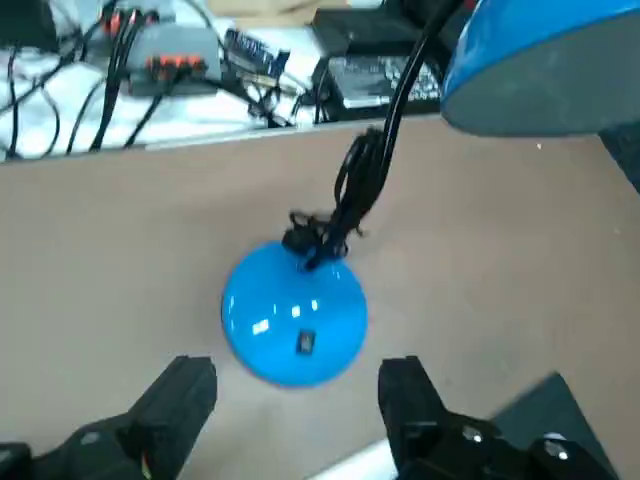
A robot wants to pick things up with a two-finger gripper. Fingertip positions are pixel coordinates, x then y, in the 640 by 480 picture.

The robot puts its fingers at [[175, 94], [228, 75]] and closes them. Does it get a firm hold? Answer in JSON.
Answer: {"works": false, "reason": "finger_hits_object"}

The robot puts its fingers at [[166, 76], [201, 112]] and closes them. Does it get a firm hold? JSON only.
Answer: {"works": true}

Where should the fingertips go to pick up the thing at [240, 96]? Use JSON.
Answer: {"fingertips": [[189, 61], [210, 103]]}

